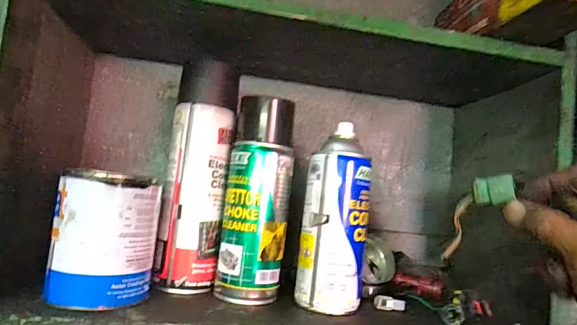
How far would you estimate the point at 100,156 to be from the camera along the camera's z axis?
1.558 ft

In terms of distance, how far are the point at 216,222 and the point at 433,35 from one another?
278 mm

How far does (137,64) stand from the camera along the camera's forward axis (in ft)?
1.608

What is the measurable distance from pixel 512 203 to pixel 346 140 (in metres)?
0.167

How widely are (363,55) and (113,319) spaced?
0.411 meters

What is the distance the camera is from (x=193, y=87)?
0.402 meters

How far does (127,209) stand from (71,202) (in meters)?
0.042

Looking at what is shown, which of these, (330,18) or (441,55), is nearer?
(330,18)

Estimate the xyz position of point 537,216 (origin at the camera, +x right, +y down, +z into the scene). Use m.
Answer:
(0.174, 0.037, 0.263)

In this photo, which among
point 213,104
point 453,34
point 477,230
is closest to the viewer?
point 453,34

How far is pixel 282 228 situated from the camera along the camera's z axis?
0.381 m

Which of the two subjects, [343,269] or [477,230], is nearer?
[343,269]

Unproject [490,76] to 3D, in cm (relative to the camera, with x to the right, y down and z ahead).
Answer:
(24.6, -10.5, 46.2)

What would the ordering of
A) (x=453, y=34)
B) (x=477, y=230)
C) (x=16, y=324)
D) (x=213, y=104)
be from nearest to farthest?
(x=16, y=324) → (x=453, y=34) → (x=213, y=104) → (x=477, y=230)

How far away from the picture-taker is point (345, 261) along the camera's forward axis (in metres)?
0.363

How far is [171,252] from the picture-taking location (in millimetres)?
378

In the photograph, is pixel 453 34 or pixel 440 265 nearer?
pixel 453 34

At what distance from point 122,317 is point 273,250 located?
14.1 centimetres

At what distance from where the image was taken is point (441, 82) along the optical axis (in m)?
0.500

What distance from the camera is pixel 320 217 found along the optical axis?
1.209ft

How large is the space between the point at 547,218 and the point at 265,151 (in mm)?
239

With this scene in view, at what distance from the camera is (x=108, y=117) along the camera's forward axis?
480 millimetres

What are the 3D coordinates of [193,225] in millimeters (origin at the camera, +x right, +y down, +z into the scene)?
(-95, 63, 384)
